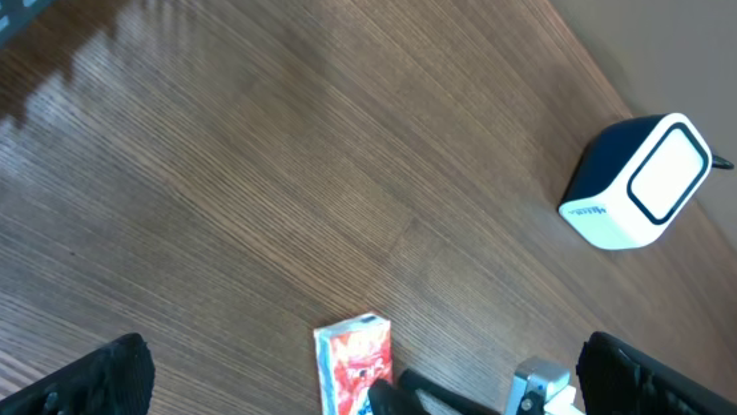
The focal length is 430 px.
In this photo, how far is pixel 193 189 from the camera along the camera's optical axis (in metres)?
0.285

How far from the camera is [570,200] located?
0.426 metres

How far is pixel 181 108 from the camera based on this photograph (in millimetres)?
284

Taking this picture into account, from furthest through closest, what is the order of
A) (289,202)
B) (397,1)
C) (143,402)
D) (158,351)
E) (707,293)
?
(707,293) → (397,1) → (289,202) → (158,351) → (143,402)

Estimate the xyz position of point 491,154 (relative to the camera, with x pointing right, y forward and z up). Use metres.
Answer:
(0.115, 0.403, 0.049)

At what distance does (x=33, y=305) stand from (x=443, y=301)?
0.288 metres

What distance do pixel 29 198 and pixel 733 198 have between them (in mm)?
717

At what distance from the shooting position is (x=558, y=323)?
1.430 ft

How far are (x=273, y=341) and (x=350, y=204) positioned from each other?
11.5cm

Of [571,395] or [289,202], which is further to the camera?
[289,202]

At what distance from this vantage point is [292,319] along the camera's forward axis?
0.313m

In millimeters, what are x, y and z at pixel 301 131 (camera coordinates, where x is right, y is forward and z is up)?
(-50, 320, 57)

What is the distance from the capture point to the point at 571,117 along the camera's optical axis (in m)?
0.455

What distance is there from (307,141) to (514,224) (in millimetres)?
216

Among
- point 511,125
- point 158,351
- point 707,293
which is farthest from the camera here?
point 707,293

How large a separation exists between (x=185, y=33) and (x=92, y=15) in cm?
5.3

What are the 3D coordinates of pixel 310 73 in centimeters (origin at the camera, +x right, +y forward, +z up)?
(-4.4, 32.5, 10.1)

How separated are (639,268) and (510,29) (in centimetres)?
31.2

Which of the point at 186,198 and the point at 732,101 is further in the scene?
the point at 732,101

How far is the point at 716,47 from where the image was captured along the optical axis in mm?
401

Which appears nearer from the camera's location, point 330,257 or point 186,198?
point 186,198

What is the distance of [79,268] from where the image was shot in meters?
0.255

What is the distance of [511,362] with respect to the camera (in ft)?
1.335
